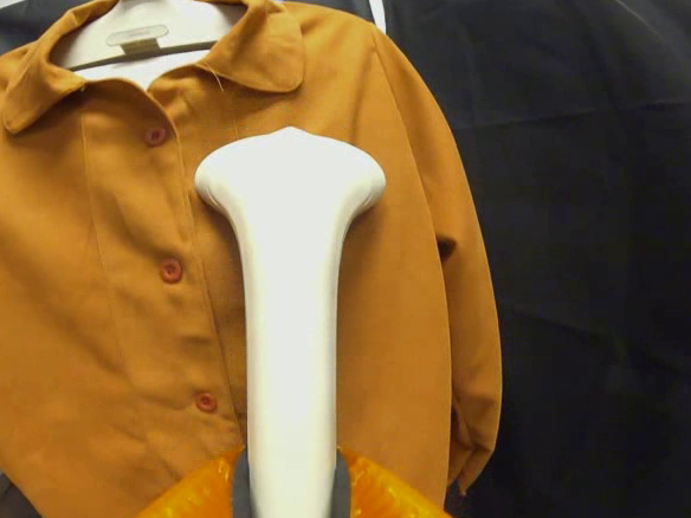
Question: How far does the shirt seen at (85, 295) lie from the point of view of this shot? (Unit: inches)
Answer: 8

Question: I want the one farther from the camera, the button seen at (170, 270) or the steamer seen at (289, 318).
Answer: button

Question: Could you estimate how far the spot at pixel (109, 260) is from the camera? (Unit: inches)
Answer: 9

Question: distance camera the spot at pixel (415, 267)
(Unit: inches)
Answer: 11

Question: Camera-to-spot at pixel (163, 332) range? (Unit: inches)
Answer: 9

